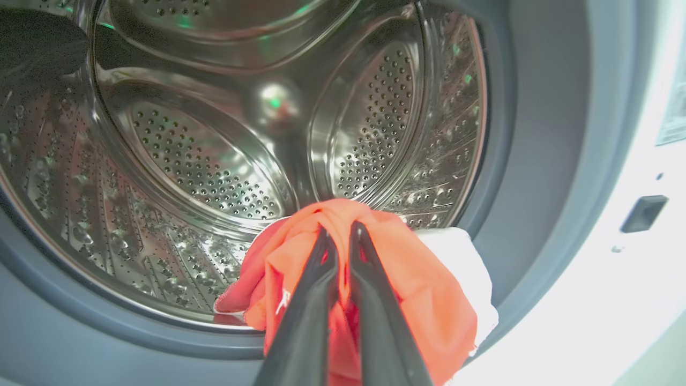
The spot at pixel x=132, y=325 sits 20.8 cm from the camera.
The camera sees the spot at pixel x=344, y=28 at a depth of 36.1 cm.
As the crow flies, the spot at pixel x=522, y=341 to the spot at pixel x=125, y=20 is 56.2 cm.
